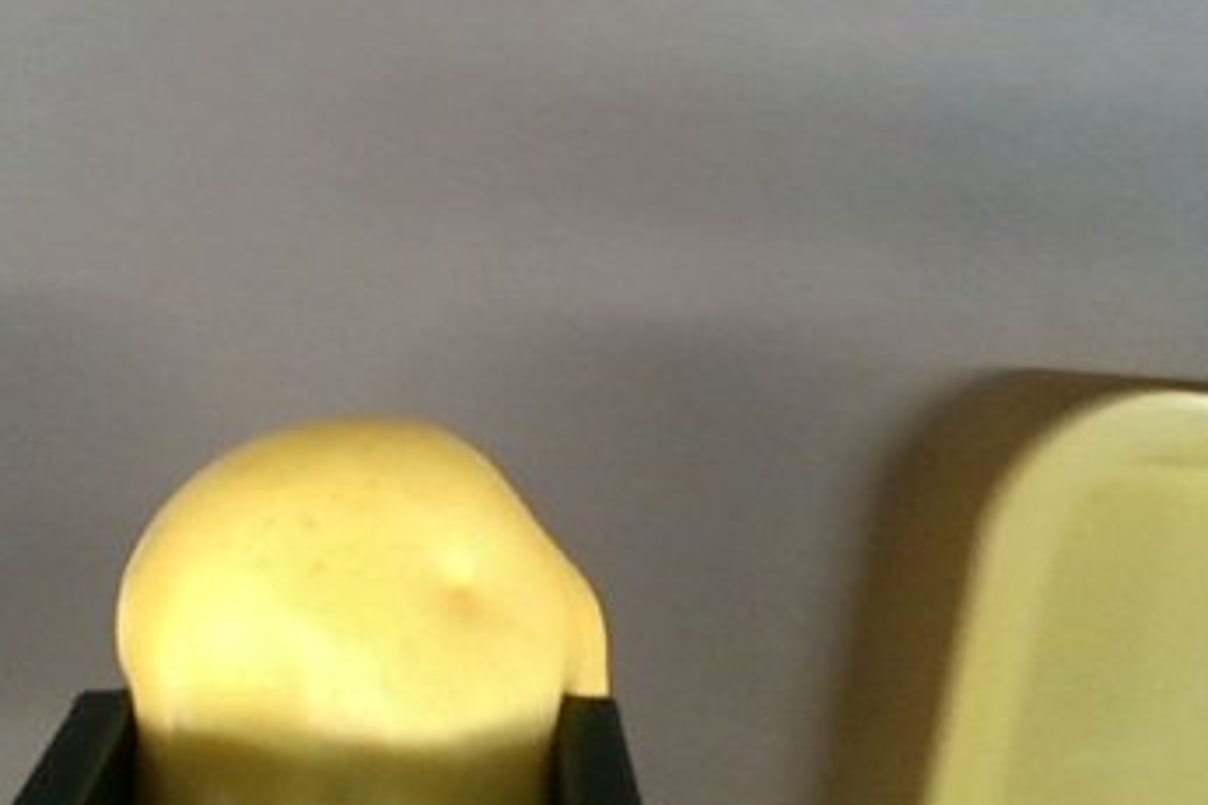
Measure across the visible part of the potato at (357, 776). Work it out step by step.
Physical span ≈ 4.3 cm
Endpoints: (141, 776), (547, 776)
Apparent span = 547 - 141 = 406 px
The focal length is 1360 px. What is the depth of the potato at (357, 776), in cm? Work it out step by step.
Distance = focal length · physical span / apparent span = 1360 · 4.3 / 406 = 14.4 cm
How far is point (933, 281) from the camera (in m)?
0.28
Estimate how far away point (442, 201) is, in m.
0.27
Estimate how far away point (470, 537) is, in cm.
14.5
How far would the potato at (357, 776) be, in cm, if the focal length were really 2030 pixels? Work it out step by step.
Distance = focal length · physical span / apparent span = 2030 · 4.3 / 406 = 21.5 cm
